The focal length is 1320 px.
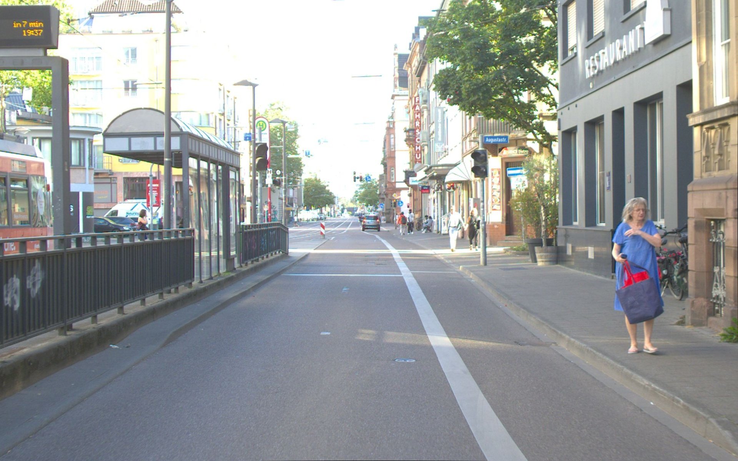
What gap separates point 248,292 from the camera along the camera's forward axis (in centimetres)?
2320

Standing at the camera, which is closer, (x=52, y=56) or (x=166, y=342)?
(x=52, y=56)

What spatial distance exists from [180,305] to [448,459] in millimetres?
9498

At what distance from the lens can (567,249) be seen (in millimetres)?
33581

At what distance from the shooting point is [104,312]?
13.8 m

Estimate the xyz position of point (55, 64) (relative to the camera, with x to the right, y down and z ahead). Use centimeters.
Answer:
(-308, -159, 1307)

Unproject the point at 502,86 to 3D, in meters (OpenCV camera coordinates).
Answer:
(4.39, -4.47, 42.55)

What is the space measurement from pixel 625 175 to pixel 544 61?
2215cm

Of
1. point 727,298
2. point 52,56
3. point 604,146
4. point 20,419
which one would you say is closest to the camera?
point 20,419

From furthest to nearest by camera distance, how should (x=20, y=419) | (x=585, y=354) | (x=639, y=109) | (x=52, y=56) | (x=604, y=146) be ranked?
(x=604, y=146)
(x=639, y=109)
(x=585, y=354)
(x=52, y=56)
(x=20, y=419)

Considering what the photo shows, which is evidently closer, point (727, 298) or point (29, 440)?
point (29, 440)

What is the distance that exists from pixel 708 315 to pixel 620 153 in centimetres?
1079

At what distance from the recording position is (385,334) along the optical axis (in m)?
16.7

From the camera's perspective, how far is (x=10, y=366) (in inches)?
420

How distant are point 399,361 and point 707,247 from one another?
4.70m

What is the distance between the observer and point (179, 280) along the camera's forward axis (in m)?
18.4

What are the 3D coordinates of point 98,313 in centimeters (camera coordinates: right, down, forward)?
(-271, 88, 1333)

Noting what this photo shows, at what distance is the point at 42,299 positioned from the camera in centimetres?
1119

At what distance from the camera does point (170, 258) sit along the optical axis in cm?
1768

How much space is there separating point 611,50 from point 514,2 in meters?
17.7

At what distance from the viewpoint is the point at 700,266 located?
18.2 m

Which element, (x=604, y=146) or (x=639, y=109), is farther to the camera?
(x=604, y=146)

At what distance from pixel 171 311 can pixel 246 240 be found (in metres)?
10.3
